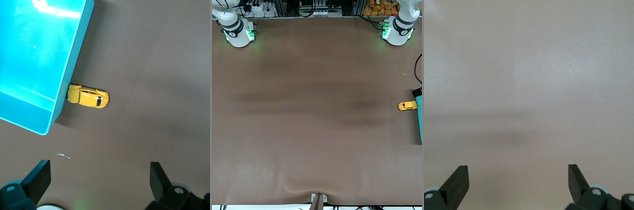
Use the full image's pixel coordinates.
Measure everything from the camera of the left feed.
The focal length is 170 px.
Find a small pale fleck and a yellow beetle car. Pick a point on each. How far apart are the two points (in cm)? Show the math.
Small pale fleck: pixel (62, 155), depth ≈ 52.1 cm
Yellow beetle car: pixel (88, 96), depth ≈ 41.5 cm
Difference across the image ≈ 19.6 cm
Depth difference = 52.1 - 41.5 = 10.6 cm
Distance = √(difference across the image² + depth difference²) = √(19.6² + 10.6²) = 22.3 cm
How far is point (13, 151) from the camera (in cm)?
53.5
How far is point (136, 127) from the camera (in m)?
0.47
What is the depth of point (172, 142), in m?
0.47
